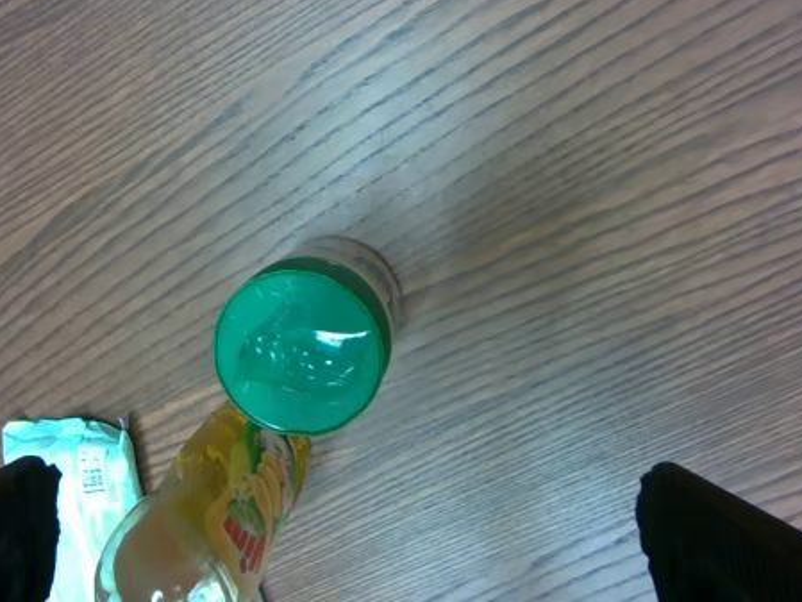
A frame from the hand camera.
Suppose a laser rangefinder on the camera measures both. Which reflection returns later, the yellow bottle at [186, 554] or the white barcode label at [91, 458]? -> the white barcode label
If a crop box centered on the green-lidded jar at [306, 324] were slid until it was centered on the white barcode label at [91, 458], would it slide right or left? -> left
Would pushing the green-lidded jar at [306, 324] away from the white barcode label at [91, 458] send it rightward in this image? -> yes
